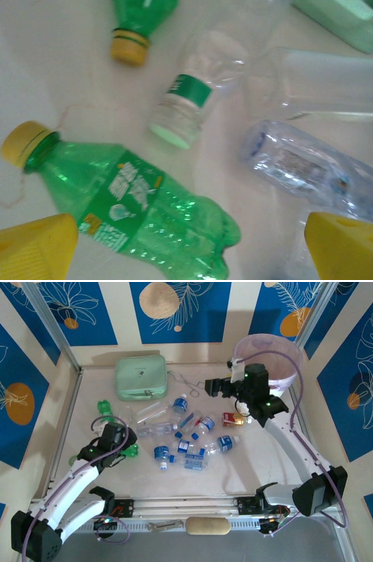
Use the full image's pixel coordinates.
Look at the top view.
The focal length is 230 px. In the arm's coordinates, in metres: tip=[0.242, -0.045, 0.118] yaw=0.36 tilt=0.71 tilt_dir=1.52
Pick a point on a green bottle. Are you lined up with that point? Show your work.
Green bottle: at (135, 210)
Where the gripper would land, going straight down: (165, 212)
Gap right in the image ~ -0.017 m
Gap up in the image ~ 0.002 m
Image right, in the arm's axes = (cos(yaw), sin(yaw)) = (cos(0.36), sin(0.36)) = (0.936, 0.352)
Image up, in the arm's axes = (-sin(yaw), cos(yaw)) = (-0.352, 0.936)
Move = gap right * image right + gap up * image up = -0.017 * (0.936, 0.352) + 0.002 * (-0.352, 0.936) = (-0.017, -0.004) m
Target = tip + move = (0.242, -0.045) + (-0.017, -0.004) = (0.225, -0.049) m
Length of the move = sqrt((-0.017)**2 + (-0.004)**2) = 0.017 m
Lined up (within 0.02 m)? 0.017 < 0.02, so yes
